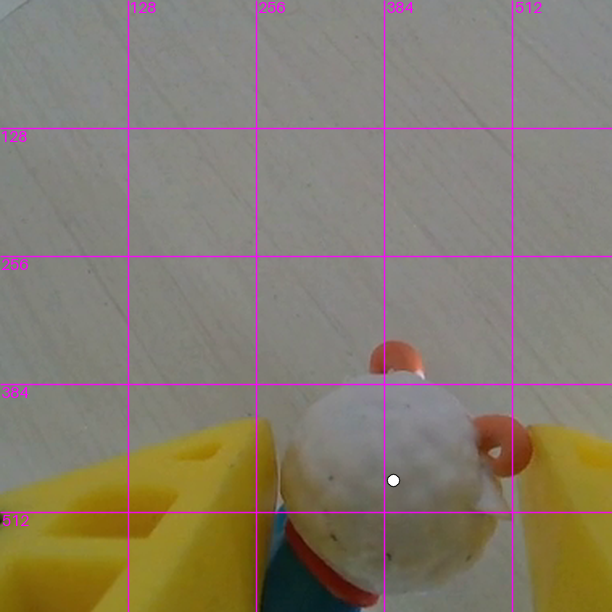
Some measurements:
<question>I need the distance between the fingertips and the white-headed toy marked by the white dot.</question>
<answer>0.019 m</answer>
